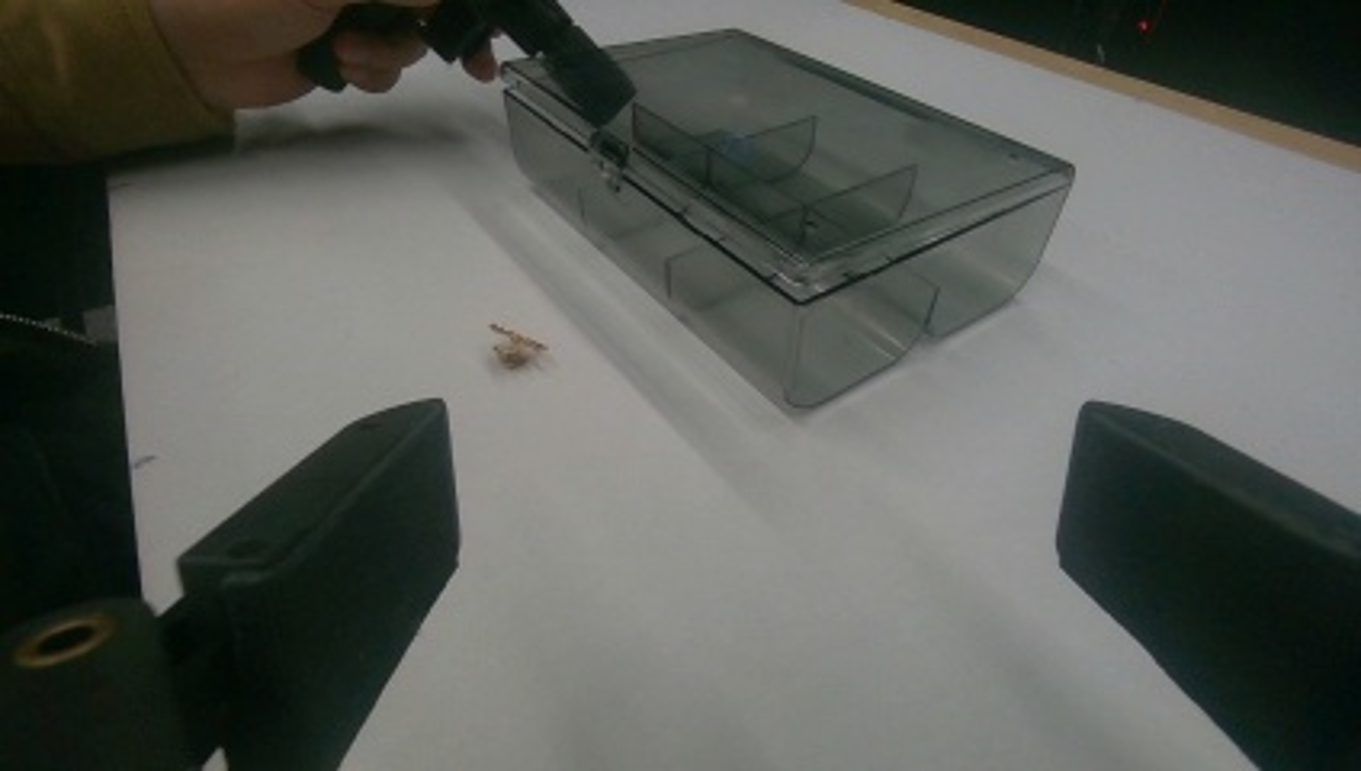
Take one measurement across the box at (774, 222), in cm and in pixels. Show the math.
Physical size ~ 20.2 cm
Endpoints: (507, 114), (992, 311)
Size in the image = sqrt((992 - 507)**2 + (311 - 114)**2) = 523 px
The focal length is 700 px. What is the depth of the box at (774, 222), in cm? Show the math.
Depth = focal length * physical size / size in the image = 700 * 20.2 / 523 = 27.0 cm
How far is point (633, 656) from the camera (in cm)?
15.4
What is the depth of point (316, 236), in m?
0.286
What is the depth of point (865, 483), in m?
0.191
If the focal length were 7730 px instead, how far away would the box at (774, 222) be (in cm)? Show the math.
Depth = focal length * physical size / size in the image = 7730 * 20.2 / 523 = 298.6 cm
